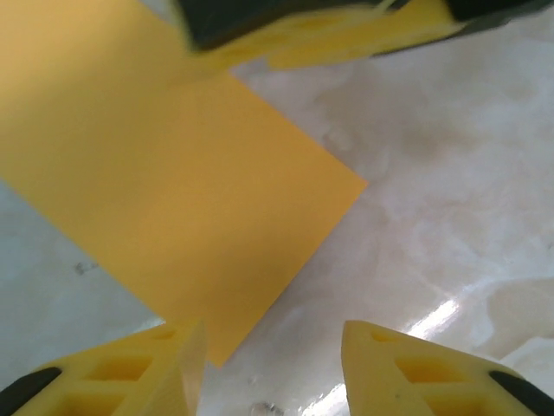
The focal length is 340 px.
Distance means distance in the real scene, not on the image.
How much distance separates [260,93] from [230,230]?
2.36 inches

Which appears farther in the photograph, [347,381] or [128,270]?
[128,270]

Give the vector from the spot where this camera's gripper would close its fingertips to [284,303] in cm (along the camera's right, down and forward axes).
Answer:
(0.4, 0.4, 4.6)

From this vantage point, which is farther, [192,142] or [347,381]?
[192,142]

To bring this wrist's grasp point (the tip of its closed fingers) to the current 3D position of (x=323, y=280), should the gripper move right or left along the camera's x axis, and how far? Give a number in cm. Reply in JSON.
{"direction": "right", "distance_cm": 2.0}

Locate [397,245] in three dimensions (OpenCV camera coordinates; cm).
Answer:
(5.2, 1.4, 14.0)

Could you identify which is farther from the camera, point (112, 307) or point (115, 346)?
point (112, 307)

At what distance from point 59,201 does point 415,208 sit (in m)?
0.151

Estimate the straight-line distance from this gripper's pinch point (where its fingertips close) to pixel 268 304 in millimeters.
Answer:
46

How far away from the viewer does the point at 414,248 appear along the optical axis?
140 mm

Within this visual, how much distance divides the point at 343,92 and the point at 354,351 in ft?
0.350

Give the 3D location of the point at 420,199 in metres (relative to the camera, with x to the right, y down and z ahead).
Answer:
(0.062, -0.005, 0.141)

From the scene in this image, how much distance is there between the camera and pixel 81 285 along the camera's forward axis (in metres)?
0.143

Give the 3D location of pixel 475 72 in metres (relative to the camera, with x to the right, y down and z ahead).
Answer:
(0.087, -0.059, 0.144)

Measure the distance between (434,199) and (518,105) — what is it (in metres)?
0.055

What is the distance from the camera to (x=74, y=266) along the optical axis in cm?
14.3

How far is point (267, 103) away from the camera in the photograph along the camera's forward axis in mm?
146

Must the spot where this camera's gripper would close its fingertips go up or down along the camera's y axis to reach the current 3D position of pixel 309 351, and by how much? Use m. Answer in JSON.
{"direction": "down", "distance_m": 0.023}

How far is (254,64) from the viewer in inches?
5.81

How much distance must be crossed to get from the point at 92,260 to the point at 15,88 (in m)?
0.084

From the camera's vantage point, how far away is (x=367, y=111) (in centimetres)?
14.4

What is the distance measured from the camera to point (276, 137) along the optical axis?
145mm

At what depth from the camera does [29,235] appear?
0.145m

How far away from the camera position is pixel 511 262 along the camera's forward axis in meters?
0.138
